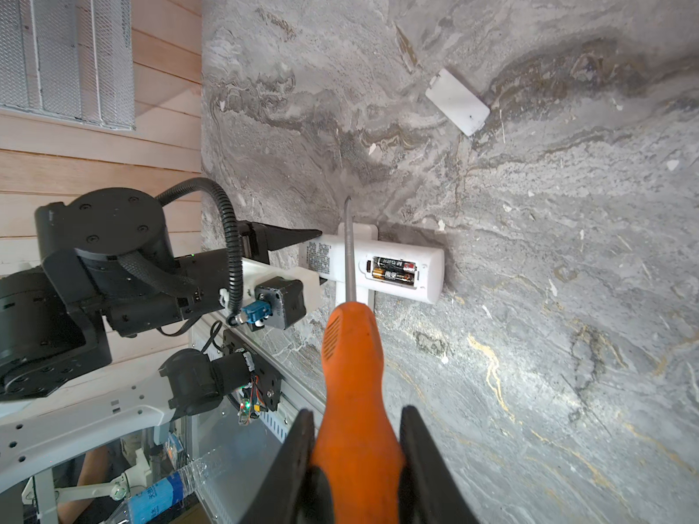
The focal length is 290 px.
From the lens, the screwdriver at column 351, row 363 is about 9.2cm away.
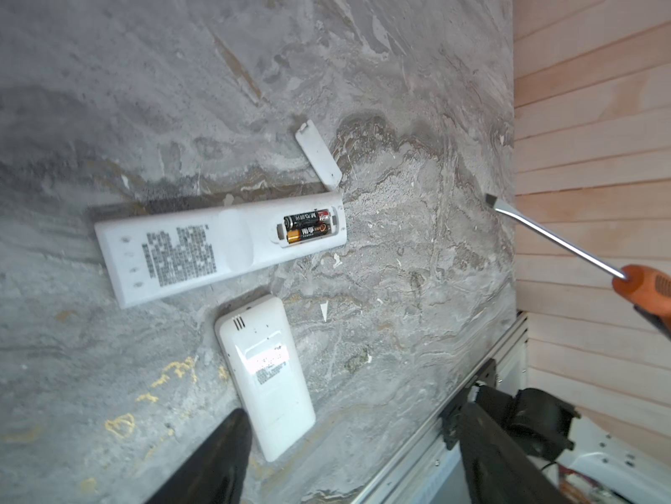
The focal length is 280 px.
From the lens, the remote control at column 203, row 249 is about 19.9cm away.
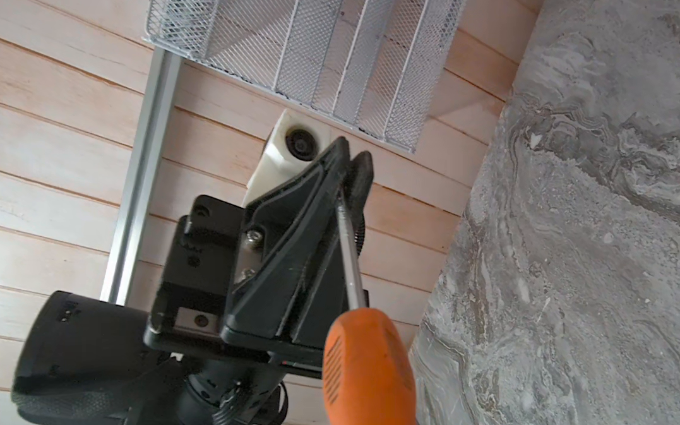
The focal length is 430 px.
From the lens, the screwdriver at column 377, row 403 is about 8.6cm away.
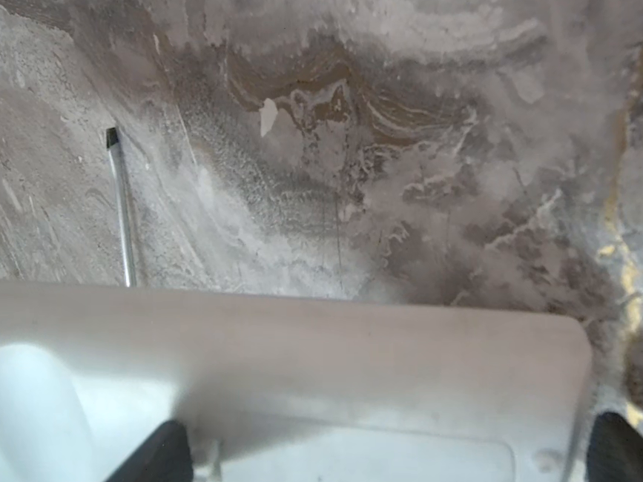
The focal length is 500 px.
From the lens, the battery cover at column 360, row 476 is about 10.1cm away.
